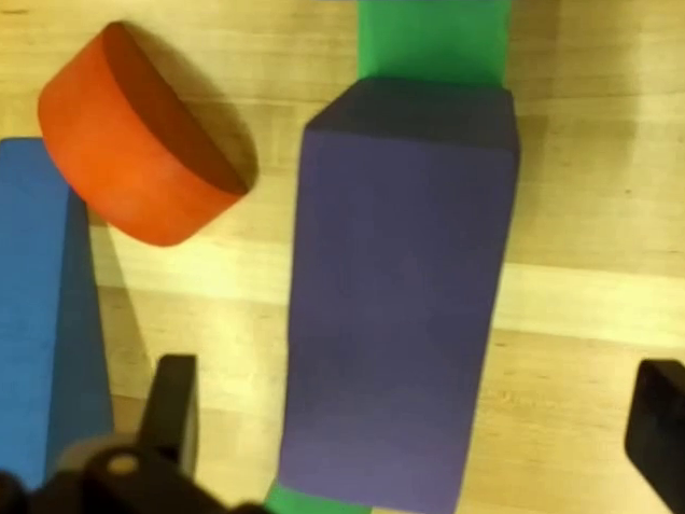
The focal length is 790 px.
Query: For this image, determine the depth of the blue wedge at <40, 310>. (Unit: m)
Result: Roughly 0.306 m.
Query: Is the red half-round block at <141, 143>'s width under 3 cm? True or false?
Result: False.
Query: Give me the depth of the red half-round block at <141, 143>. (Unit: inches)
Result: Roughly 10.3 in.
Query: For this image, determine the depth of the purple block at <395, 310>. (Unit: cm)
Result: Roughly 14.0 cm.
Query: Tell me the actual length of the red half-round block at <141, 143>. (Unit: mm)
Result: Roughly 75 mm.
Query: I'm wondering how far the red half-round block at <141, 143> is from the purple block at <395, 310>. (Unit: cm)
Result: Roughly 14.9 cm.
